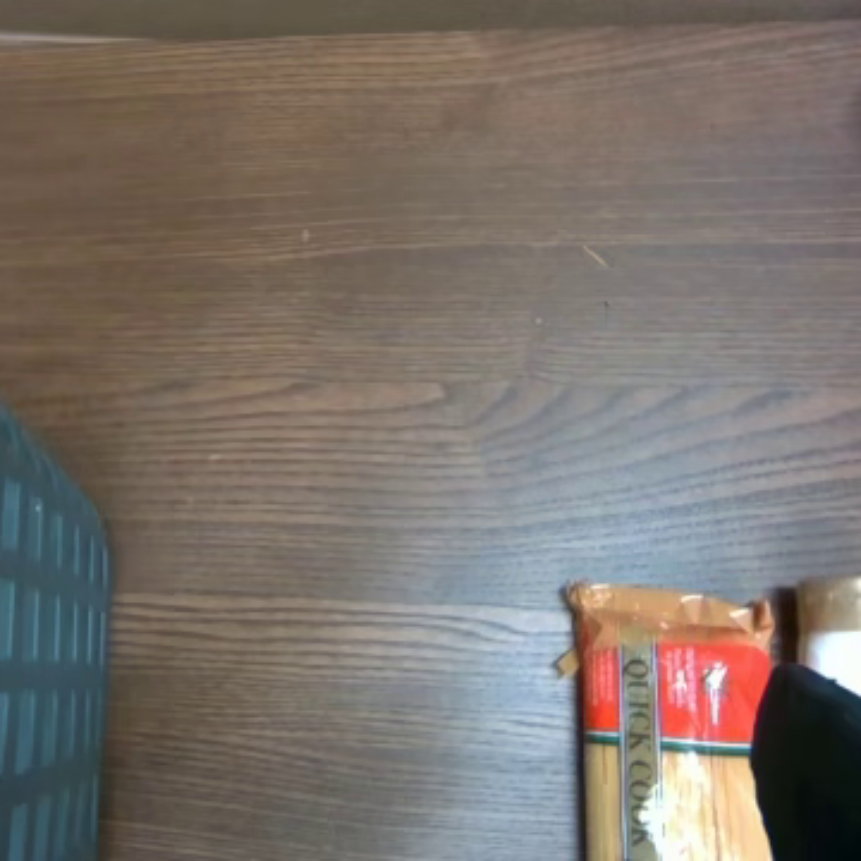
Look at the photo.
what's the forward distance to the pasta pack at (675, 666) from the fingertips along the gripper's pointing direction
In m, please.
0.200m
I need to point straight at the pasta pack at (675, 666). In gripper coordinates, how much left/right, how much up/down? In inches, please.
right by 6.2in / down by 7.0in
